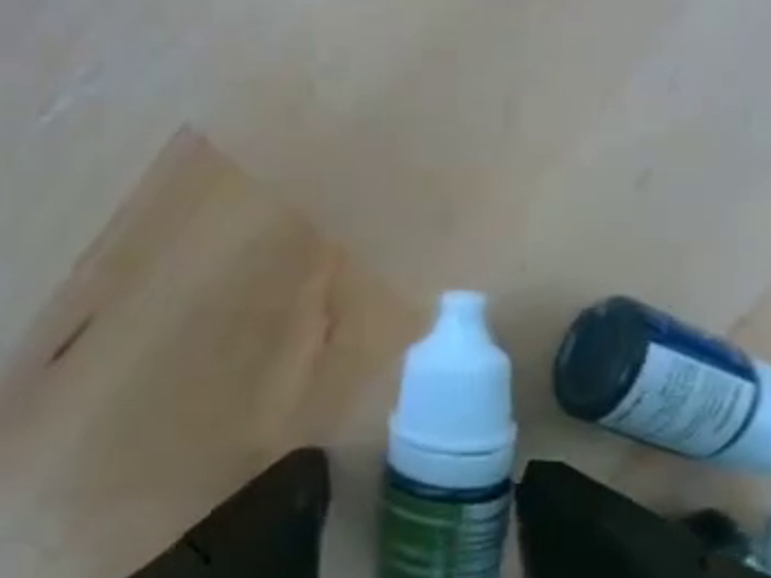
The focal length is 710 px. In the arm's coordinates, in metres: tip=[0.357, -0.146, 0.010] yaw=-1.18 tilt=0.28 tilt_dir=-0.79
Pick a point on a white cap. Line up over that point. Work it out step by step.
White cap: pixel (451, 420)
Spot straight below the gripper: (422, 483)
Gap right in the image: about -0.002 m
Gap up in the image: about 0.016 m
Image right, in the arm's axes = (cos(yaw), sin(yaw)) = (cos(-1.18), sin(-1.18)) = (0.381, -0.925)
Image up, in the arm's axes = (-sin(yaw), cos(yaw)) = (0.925, 0.381)
Move = gap right * image right + gap up * image up = -0.002 * (0.381, -0.925) + 0.016 * (0.925, 0.381) = (0.014, 0.008) m
Goal = tip + move = (0.357, -0.146) + (0.014, 0.008) = (0.371, -0.138) m
Length of the move = sqrt(0.014^2 + 0.008^2) = 0.016 m
Lined up already (within 0.02 m)? 0.016 < 0.02, so yes
